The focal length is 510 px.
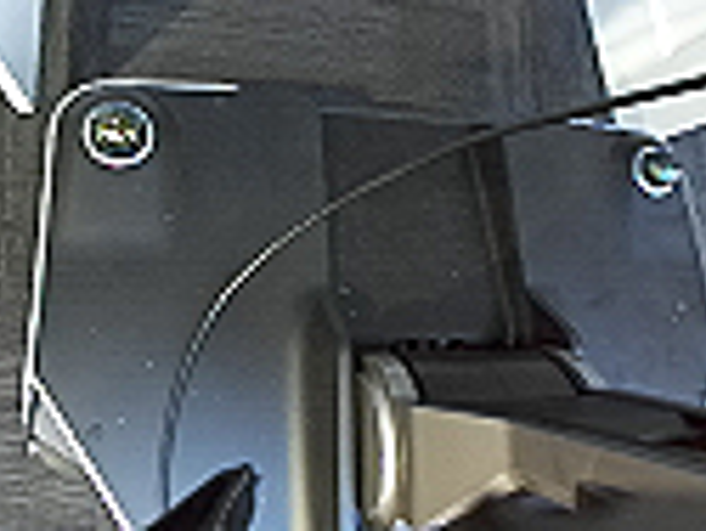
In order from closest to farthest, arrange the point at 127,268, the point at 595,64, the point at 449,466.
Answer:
the point at 449,466 < the point at 127,268 < the point at 595,64

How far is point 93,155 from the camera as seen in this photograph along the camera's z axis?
0.391 metres

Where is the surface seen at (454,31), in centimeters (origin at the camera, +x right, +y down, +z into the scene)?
(16.9, -39.5, 87.8)

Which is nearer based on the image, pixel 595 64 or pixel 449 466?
pixel 449 466

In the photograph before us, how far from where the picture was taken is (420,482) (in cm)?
30.9

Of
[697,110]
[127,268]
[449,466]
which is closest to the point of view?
[449,466]

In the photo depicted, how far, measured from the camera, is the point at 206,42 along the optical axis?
0.723m

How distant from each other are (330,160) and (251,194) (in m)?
0.113

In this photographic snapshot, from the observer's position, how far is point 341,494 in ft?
1.199

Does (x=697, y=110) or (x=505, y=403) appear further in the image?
(x=697, y=110)

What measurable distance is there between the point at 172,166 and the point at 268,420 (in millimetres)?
223

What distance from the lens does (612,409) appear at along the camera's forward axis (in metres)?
0.300

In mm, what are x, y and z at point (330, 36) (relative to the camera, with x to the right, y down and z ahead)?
(-36, -355, 795)

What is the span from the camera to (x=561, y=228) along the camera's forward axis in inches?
21.27

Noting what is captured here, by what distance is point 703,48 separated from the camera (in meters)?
0.678

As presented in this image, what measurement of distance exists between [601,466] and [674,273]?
450 millimetres

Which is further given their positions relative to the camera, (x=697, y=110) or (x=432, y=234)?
(x=697, y=110)

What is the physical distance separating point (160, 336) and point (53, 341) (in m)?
0.076

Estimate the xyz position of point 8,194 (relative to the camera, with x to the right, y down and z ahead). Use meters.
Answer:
(-0.433, -0.089, 0.607)

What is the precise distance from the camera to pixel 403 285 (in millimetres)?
493

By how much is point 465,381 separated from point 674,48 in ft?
2.018

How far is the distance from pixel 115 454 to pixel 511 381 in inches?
11.45

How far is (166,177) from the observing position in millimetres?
413
